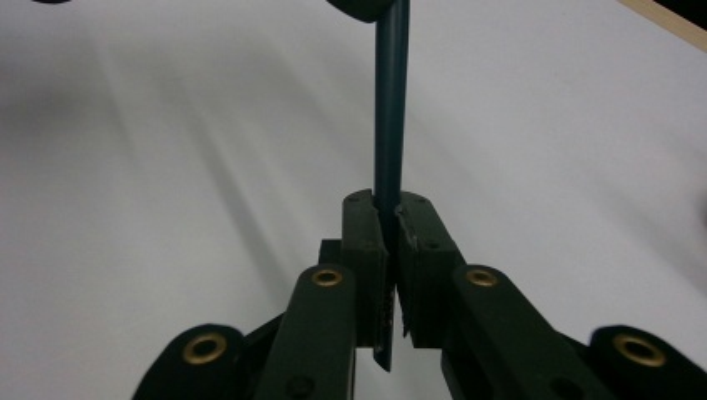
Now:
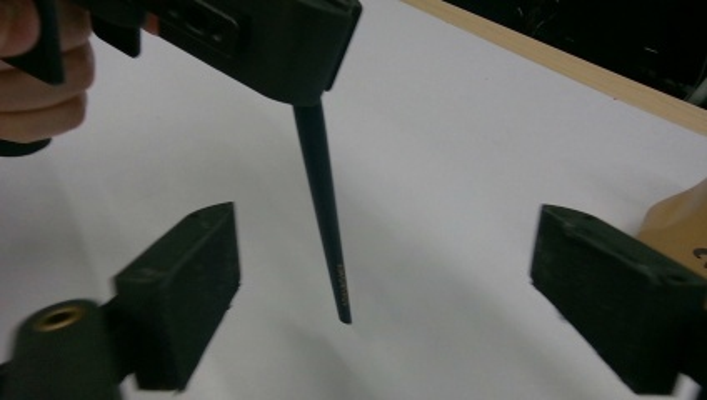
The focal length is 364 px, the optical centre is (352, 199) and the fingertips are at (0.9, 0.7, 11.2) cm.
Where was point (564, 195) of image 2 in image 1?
[636, 147]
